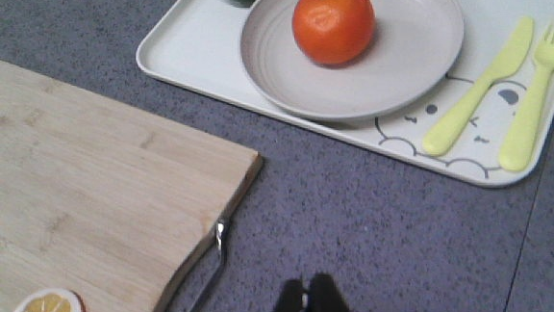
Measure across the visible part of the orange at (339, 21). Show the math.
True span ≈ 6.9 cm
Edges: (293, 34), (373, 12)
Span in pixels = √((373 - 293)² + (34 - 12)²) = 83 px
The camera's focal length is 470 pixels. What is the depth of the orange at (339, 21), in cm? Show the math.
Depth = focal length · true span / span in pixels = 470 · 6.9 / 83 = 39.1 cm
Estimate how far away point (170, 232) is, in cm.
35.6
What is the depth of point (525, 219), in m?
0.339
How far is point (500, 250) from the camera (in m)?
0.330
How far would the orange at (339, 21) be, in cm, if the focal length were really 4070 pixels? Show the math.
Depth = focal length · true span / span in pixels = 4070 · 6.9 / 83 = 338.3 cm
